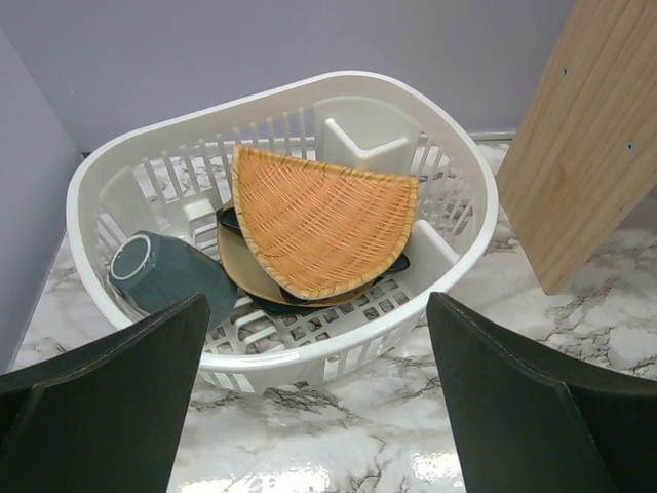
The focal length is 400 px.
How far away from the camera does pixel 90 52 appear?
0.56m

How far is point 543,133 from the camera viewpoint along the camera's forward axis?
19.07 inches

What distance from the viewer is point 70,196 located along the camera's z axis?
37.5cm

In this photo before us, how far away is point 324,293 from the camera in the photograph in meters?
0.37

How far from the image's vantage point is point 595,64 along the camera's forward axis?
0.39 metres

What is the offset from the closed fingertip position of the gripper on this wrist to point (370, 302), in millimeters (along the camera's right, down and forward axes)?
(54, 44, 344)

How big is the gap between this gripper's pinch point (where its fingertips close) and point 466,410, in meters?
0.06

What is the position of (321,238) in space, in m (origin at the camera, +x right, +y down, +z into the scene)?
(-0.011, -0.015, 0.467)

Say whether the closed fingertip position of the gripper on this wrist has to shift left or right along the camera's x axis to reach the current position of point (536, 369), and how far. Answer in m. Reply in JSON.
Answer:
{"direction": "right", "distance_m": 0.046}

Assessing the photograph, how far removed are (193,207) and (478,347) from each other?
48.1cm

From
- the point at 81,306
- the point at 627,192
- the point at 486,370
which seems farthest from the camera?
the point at 81,306

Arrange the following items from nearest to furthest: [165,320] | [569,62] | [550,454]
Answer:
[550,454], [165,320], [569,62]

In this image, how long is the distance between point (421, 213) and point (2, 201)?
547 millimetres

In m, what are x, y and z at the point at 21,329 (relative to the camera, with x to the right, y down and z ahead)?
(-0.376, 0.094, 0.482)

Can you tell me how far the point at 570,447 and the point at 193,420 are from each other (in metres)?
0.42

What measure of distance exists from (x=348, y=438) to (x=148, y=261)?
0.26 m

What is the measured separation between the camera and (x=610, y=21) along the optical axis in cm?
37.2

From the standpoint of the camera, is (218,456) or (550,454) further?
(218,456)

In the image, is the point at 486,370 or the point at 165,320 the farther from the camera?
the point at 165,320

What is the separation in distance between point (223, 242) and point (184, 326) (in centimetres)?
34.0

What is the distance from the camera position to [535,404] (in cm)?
7.1

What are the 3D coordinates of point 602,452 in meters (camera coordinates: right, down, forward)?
(0.039, 0.029, 0.057)

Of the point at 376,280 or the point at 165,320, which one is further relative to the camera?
the point at 376,280

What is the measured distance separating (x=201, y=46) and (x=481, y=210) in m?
0.45

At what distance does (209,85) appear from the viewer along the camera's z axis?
614mm

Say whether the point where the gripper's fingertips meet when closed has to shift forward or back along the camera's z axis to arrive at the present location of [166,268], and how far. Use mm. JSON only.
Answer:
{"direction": "forward", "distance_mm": 216}

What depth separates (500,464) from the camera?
3.38 inches
